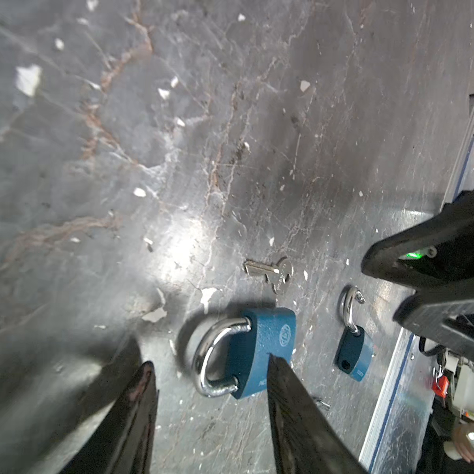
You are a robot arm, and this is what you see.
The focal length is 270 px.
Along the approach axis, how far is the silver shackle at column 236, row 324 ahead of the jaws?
2.4 cm.

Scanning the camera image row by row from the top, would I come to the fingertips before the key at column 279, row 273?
No.

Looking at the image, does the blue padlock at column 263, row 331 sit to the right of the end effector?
Yes.

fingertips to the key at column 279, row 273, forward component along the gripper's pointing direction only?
5.7 cm.

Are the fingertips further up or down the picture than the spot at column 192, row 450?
Up.

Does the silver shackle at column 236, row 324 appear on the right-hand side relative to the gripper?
Yes.

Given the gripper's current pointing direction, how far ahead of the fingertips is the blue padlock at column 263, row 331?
2.6 cm.

